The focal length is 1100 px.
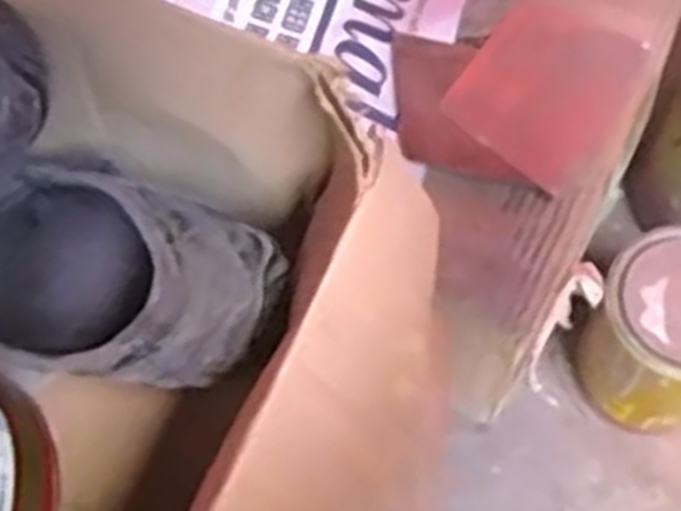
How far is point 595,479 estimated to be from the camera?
2.524 feet

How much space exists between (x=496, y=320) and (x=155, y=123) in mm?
227

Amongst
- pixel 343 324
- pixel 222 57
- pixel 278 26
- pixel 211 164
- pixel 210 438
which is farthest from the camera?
pixel 278 26

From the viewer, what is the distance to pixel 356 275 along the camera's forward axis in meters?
0.440

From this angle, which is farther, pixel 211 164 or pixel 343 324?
pixel 211 164

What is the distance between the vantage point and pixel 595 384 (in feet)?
2.449

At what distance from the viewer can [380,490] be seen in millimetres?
461

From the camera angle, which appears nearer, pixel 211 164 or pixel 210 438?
pixel 211 164

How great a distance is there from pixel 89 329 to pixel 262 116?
0.148 m

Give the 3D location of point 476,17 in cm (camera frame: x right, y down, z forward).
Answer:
(9.1, -15.8, 72.0)

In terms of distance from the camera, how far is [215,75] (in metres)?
0.498

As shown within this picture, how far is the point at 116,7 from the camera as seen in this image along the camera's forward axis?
486 mm

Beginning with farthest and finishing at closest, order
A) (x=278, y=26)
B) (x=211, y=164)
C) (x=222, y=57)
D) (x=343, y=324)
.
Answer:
(x=278, y=26)
(x=211, y=164)
(x=222, y=57)
(x=343, y=324)

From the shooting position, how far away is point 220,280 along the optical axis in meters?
0.473

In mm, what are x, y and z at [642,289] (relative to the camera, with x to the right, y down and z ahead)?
(193, 22, 689)

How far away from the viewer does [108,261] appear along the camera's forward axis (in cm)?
56.9

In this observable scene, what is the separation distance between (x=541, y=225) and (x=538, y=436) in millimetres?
195

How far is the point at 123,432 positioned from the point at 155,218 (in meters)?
0.179

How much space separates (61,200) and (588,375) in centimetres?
37.2

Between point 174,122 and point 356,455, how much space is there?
19.7cm

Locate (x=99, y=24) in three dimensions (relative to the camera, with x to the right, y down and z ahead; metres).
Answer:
(-0.107, -0.104, 0.501)

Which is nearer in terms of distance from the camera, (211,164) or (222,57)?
(222,57)

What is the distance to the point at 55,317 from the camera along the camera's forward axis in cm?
58.1
